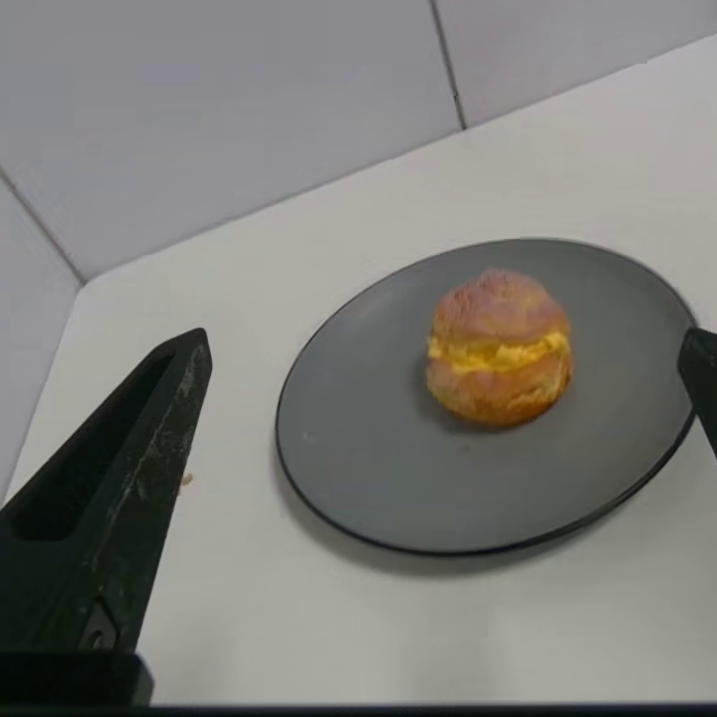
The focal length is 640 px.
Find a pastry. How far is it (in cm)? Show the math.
Location: (499, 347)
Edge pixels: (495, 427), (506, 270)
Apparent span = √((506 − 495)² + (427 − 270)²) = 157 px
True span ≈ 7.6 cm
Depth = focal length × true span / apparent span = 640 × 7.6 / 157 = 31.0 cm
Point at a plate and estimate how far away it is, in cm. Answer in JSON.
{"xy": [372, 469], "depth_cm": 32.4}
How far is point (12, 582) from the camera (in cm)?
6.7
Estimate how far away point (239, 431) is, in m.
0.395
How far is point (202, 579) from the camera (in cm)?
32.4
